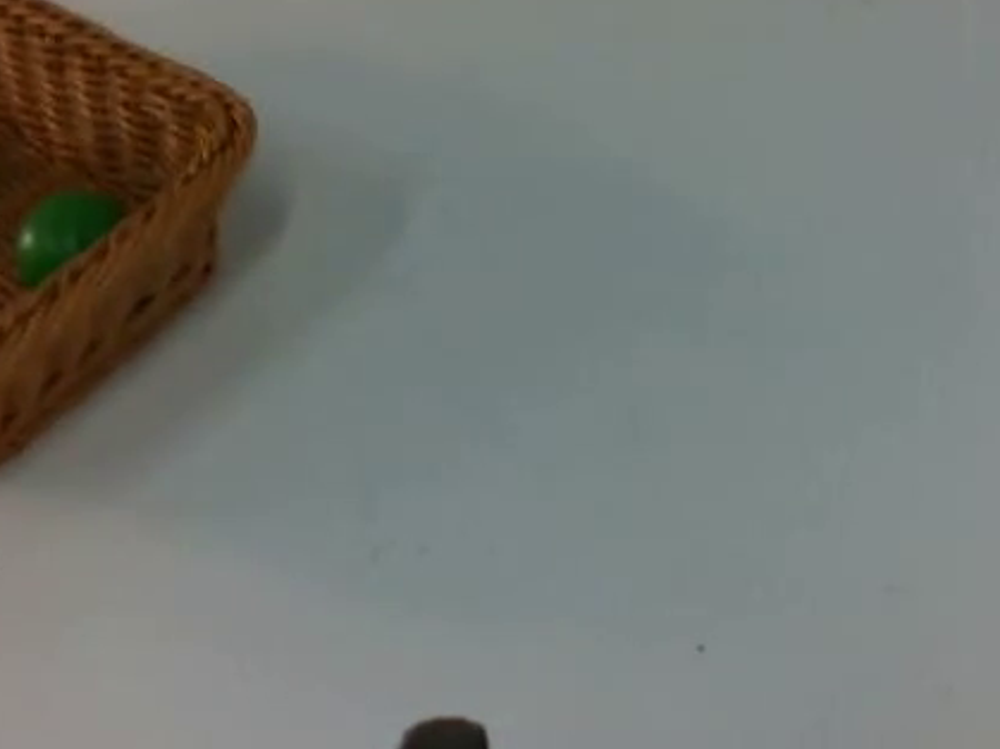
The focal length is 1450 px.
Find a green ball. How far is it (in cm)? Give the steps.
Pixel: (65, 225)
Opposite edges: (17, 260), (103, 196)
Size in the image = √((103 − 17)² + (260 − 196)²) = 107 px
True size ≈ 3.9 cm
Depth = focal length × true size ÷ size in the image = 1450 × 3.9 ÷ 107 = 52.9 cm
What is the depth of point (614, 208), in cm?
58.0
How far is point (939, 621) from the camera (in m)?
0.45
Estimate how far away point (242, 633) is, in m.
0.46
